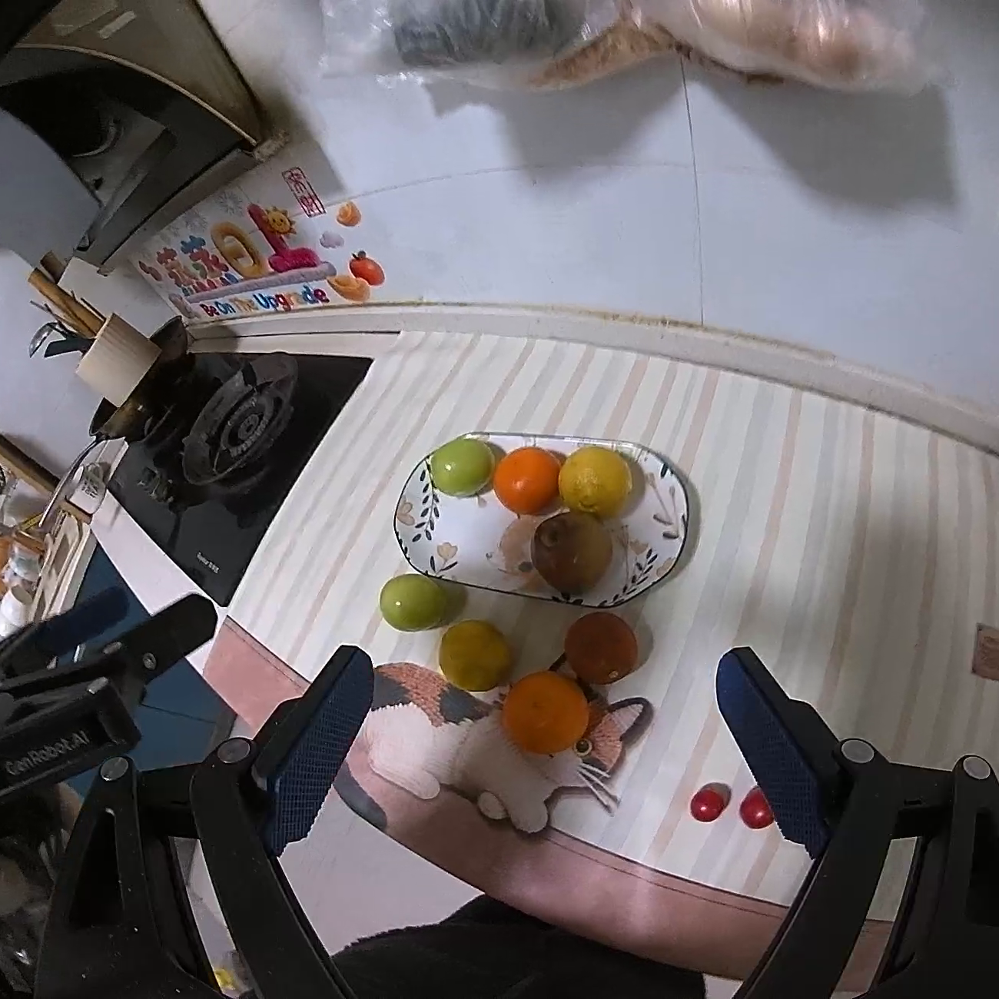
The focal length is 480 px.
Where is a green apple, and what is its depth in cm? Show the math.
Position in the image: (414, 604)
Edges: (410, 573), (415, 630)
Size in pixels = √((415 − 410)² + (630 − 573)²) = 57 px
Real size ≈ 5.0 cm
Distance = focal length × real size ÷ size in pixels = 480 × 5.0 ÷ 57 = 42.1 cm
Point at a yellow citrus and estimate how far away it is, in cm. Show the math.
Position in the image: (474, 654)
Edges: (438, 655), (514, 655)
Size in pixels = 514 − 438 = 76 px
Real size ≈ 6.0 cm
Distance = focal length × real size ÷ size in pixels = 480 × 6.0 ÷ 76 = 37.9 cm
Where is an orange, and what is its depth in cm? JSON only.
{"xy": [545, 711], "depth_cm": 32.2}
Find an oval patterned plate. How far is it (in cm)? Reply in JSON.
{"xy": [424, 531], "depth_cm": 46.1}
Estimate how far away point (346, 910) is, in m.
0.94
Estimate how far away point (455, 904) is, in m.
0.92
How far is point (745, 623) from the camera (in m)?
0.36
